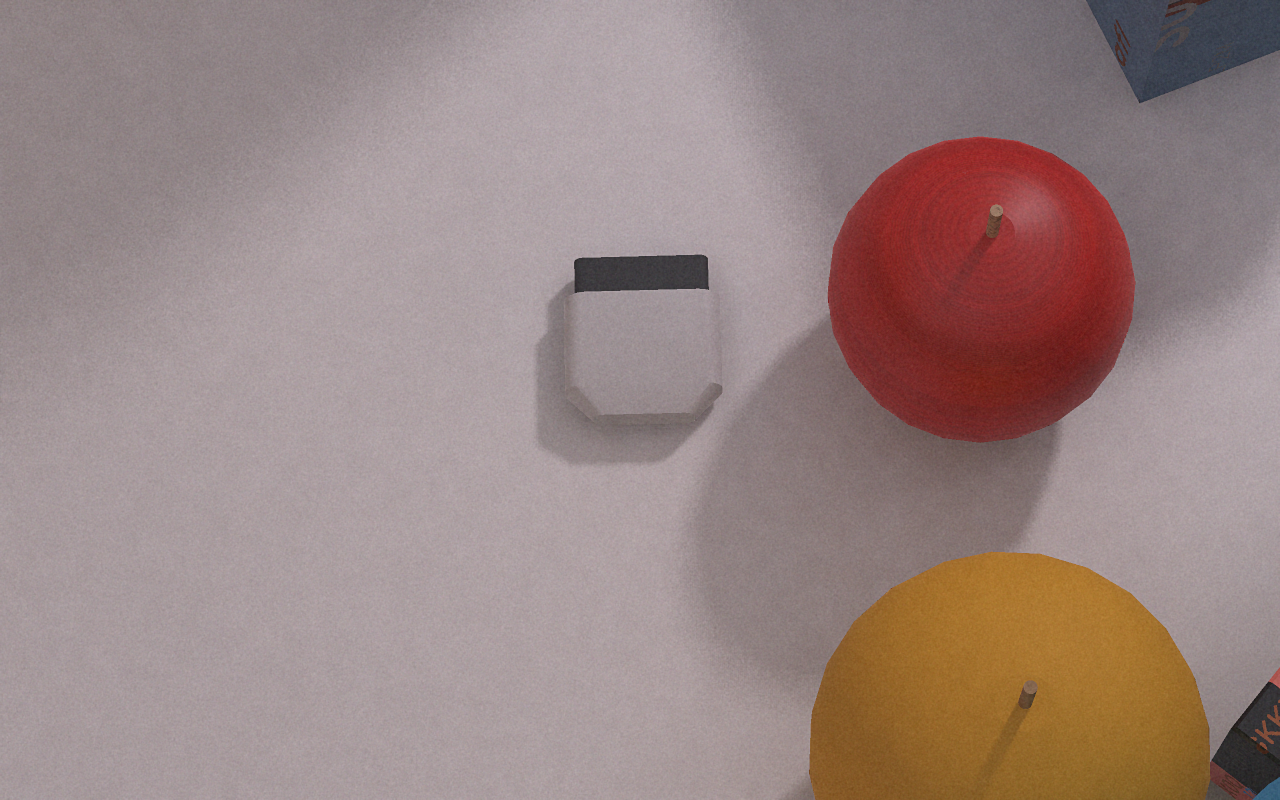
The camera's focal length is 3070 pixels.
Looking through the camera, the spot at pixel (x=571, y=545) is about 63 cm away.
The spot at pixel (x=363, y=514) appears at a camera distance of 64 cm.
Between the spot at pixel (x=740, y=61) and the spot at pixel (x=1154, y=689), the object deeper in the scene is the spot at pixel (x=740, y=61).
